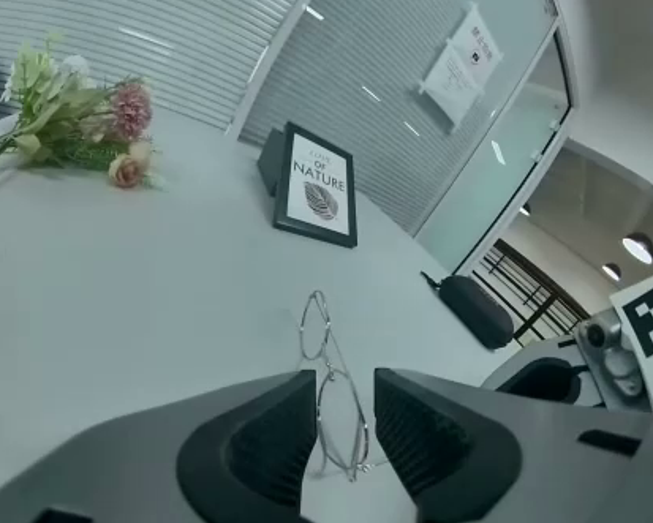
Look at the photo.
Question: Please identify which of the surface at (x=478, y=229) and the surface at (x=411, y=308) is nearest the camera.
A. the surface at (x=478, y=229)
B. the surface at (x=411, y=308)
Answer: B. the surface at (x=411, y=308)

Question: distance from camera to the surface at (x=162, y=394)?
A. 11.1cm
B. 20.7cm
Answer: A. 11.1cm

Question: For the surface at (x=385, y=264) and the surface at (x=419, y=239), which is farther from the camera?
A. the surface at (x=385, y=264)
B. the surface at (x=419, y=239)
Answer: B. the surface at (x=419, y=239)

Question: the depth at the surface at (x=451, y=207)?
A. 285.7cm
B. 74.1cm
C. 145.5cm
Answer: C. 145.5cm

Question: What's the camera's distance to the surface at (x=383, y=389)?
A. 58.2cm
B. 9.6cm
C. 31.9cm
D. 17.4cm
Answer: B. 9.6cm

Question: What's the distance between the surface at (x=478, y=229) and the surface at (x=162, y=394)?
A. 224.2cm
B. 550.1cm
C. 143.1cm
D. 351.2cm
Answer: A. 224.2cm

